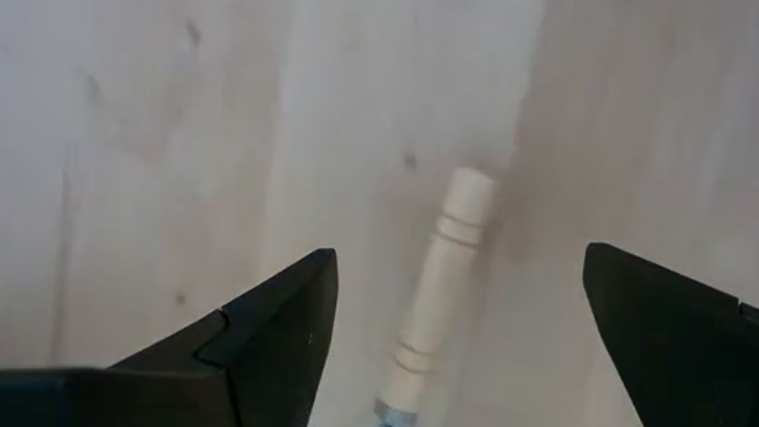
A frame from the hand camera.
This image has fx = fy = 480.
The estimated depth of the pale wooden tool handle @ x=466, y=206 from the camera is 18 cm.
